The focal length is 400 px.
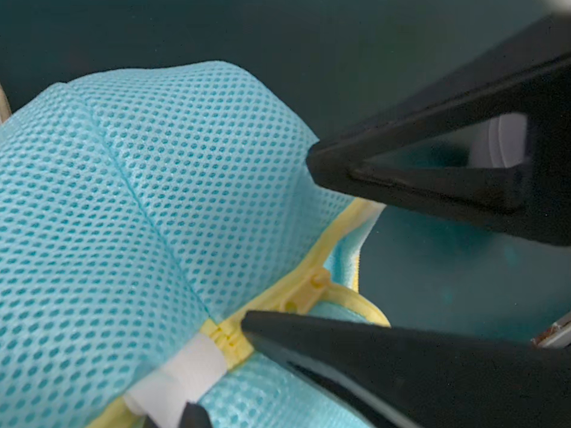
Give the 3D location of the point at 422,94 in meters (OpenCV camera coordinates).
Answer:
(0.036, -0.032, 0.126)

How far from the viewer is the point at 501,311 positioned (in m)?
0.366

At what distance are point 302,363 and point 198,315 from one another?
30mm

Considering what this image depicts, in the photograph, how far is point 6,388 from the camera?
8.3cm

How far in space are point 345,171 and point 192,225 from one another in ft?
0.166

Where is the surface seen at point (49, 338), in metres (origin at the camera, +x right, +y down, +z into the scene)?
(-0.057, 0.029, 0.089)

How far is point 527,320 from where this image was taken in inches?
15.01

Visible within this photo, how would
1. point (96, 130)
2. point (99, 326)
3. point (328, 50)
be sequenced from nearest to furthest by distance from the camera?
1. point (99, 326)
2. point (96, 130)
3. point (328, 50)

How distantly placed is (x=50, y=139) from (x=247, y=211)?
6.5 centimetres

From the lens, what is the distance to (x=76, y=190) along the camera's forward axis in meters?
0.106

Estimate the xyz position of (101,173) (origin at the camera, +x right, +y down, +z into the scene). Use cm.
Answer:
(-5.5, -1.1, 11.2)

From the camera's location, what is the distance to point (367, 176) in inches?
5.49

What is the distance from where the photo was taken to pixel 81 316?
0.307ft

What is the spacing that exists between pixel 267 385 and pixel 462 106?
86mm

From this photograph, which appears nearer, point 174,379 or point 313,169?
point 174,379

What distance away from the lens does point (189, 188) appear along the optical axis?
12.2cm

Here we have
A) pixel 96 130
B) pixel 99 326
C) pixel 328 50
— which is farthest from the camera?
pixel 328 50

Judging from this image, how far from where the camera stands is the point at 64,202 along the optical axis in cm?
10.4

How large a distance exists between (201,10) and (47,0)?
0.102 meters

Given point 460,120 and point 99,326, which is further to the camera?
point 460,120

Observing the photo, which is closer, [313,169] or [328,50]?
[313,169]

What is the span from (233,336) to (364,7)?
33.0 centimetres

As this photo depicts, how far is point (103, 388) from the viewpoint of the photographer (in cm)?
9.0
